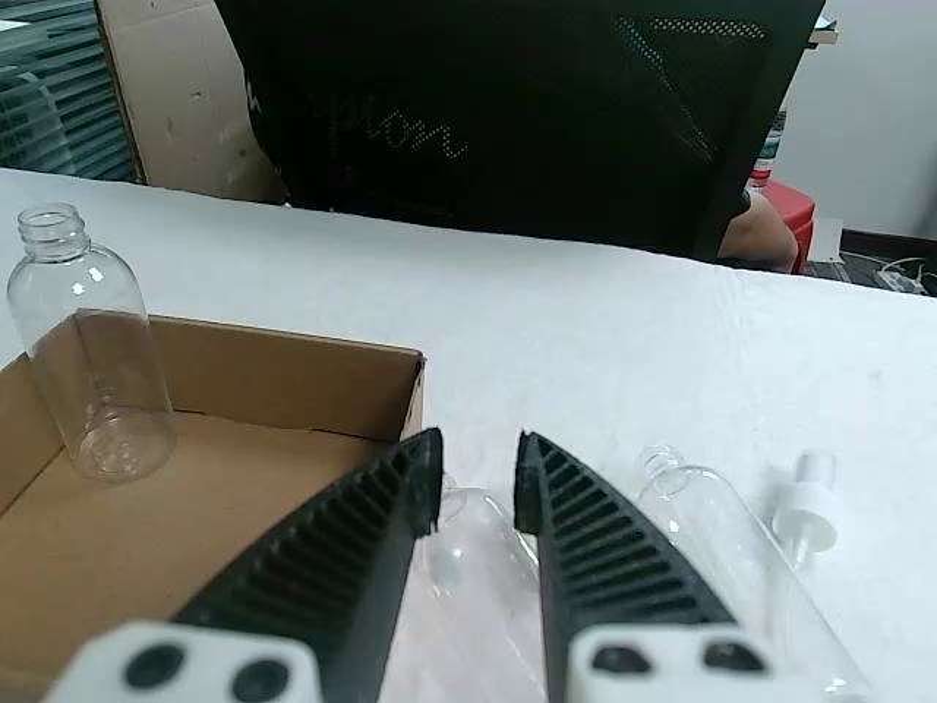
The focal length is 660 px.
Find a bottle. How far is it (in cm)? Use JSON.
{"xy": [73, 292], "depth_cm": 22.5}
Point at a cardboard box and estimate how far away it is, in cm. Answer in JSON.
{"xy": [281, 410], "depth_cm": 29.1}
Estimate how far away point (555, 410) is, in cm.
33.0
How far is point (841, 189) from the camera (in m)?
2.32
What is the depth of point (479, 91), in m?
0.53
